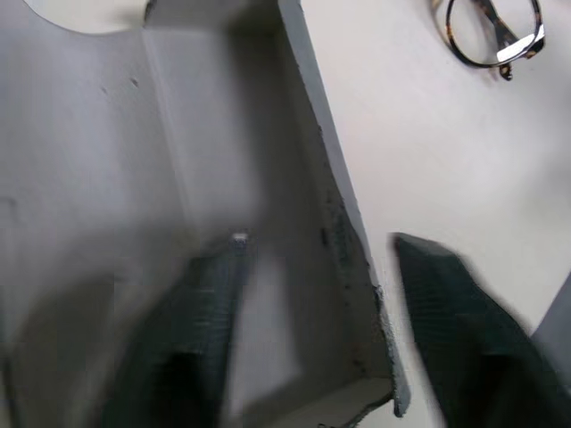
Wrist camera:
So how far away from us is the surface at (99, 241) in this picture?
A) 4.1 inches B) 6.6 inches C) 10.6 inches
A) 4.1 inches
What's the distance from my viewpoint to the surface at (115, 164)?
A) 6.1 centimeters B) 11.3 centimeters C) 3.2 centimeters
B) 11.3 centimeters
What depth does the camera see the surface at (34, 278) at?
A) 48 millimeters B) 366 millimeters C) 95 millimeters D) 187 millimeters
C) 95 millimeters
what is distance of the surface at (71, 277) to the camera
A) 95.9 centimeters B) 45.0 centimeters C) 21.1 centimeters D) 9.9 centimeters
D) 9.9 centimeters
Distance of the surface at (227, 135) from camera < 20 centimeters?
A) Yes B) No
A) Yes
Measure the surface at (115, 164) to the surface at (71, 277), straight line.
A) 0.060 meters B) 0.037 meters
B) 0.037 meters
